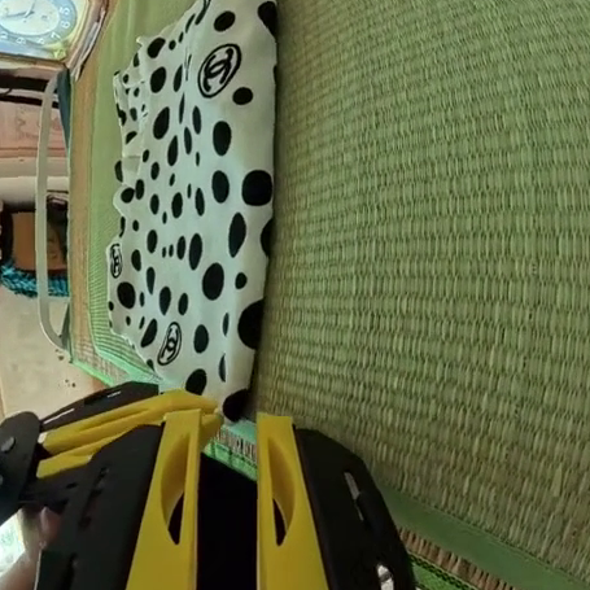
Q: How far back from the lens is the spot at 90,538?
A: Its depth is about 5.6 cm.
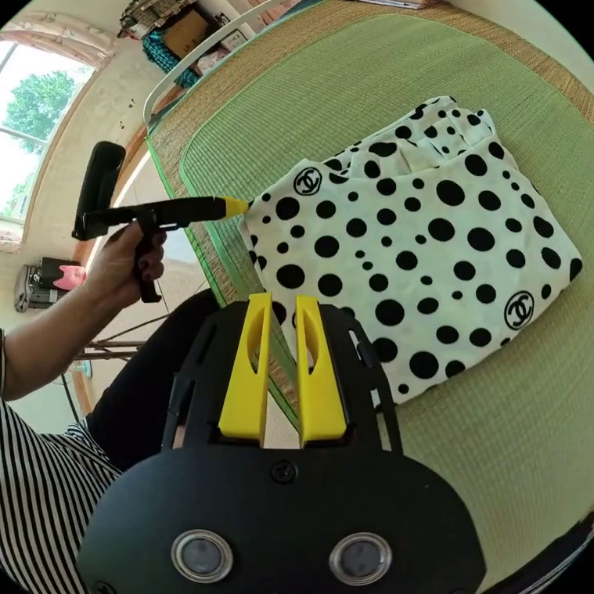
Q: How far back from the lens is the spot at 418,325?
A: Its depth is about 18.4 cm.
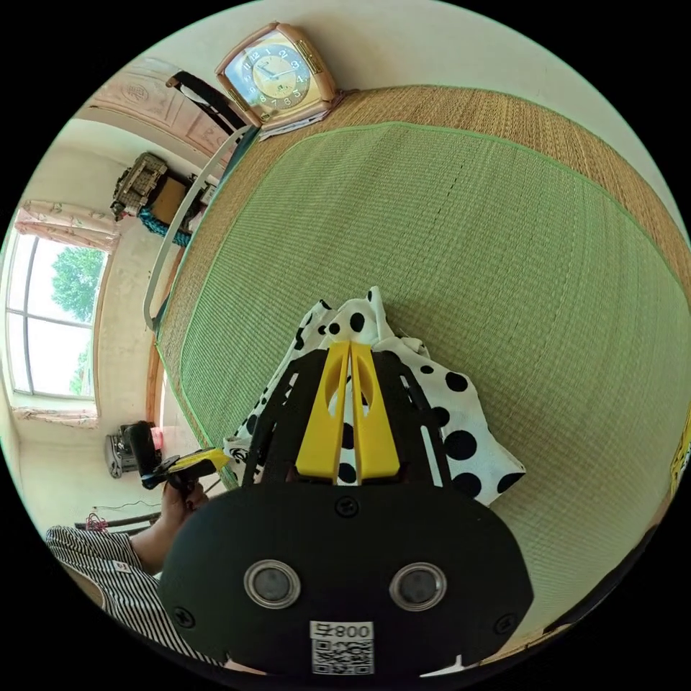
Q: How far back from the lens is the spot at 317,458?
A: Its depth is about 6.2 cm.
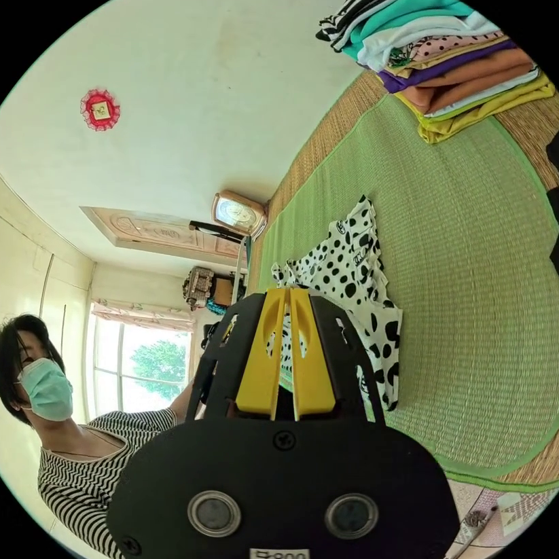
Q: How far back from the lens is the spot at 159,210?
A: Its depth is about 129.0 cm.
